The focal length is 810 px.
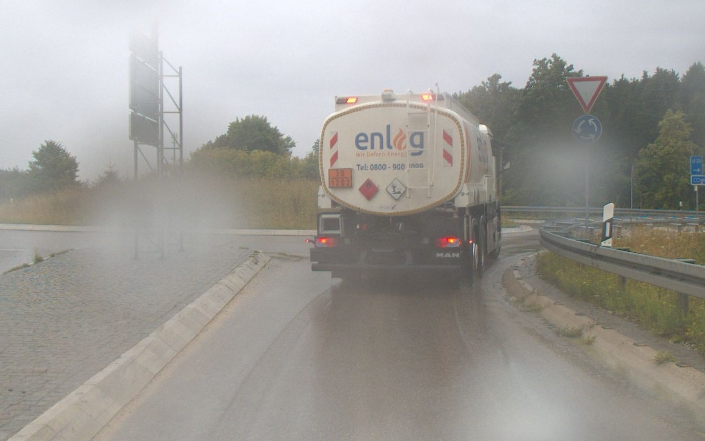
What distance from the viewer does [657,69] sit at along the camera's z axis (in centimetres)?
1658

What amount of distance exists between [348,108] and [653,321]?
5.84 metres

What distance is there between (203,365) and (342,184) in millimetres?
5960

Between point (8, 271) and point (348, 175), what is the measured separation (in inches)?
234

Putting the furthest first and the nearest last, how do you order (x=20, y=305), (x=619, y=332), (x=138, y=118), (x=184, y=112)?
(x=184, y=112) > (x=138, y=118) > (x=20, y=305) > (x=619, y=332)

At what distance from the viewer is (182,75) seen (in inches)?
699

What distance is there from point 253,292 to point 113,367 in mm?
6083

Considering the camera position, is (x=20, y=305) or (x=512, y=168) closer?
(x=20, y=305)

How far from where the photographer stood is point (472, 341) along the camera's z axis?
1247 cm

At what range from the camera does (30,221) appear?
29771 millimetres

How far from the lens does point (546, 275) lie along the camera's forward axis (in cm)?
1230

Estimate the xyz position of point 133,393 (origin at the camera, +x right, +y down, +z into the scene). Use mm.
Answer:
(-1654, 1246, 6194)

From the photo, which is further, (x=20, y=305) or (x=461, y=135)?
(x=461, y=135)

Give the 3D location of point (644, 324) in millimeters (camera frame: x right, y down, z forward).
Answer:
(3288, 1114, 9168)

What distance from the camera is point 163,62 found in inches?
617

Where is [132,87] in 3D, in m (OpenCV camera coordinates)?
(-4.20, -2.42, 15.50)

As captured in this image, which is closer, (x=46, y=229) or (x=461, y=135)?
(x=461, y=135)

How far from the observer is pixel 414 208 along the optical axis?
1260cm

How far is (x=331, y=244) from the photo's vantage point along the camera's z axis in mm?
12817

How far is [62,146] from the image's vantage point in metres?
61.1

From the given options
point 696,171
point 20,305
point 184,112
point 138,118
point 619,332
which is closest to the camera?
point 619,332

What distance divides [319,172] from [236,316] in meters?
3.65

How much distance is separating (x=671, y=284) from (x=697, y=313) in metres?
0.63
